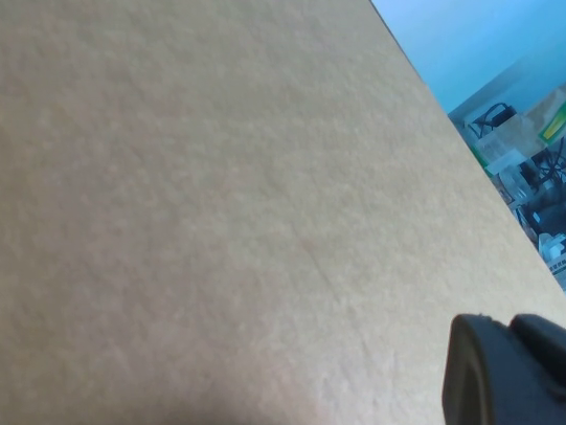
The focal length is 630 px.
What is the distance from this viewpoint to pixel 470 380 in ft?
0.33

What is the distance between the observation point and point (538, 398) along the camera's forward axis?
86mm

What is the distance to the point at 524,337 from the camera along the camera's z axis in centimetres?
10.5

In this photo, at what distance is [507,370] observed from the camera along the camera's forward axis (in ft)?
0.31

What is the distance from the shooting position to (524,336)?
105 millimetres

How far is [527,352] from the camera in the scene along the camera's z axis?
100 mm

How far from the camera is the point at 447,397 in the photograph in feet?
0.38
